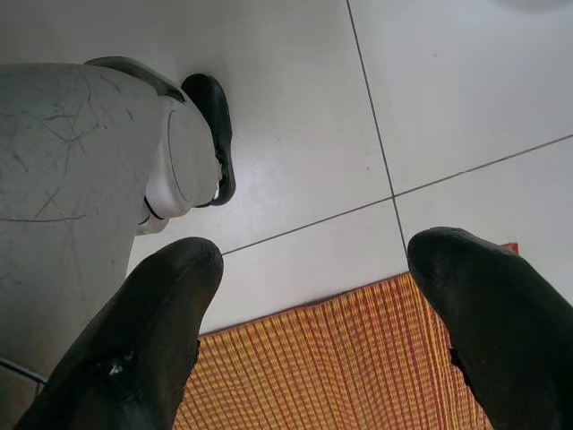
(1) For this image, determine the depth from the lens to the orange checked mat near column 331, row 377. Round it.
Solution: That's 67cm.
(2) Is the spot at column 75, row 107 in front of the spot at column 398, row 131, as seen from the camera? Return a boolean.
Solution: true
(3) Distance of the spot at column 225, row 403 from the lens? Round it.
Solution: I'd estimate 67cm.
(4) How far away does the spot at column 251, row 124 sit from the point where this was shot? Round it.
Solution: Close to 56cm.
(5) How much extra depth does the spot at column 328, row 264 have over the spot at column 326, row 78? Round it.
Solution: The spot at column 328, row 264 is farther by 9cm.
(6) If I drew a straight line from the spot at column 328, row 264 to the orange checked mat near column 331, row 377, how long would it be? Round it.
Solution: About 22cm.
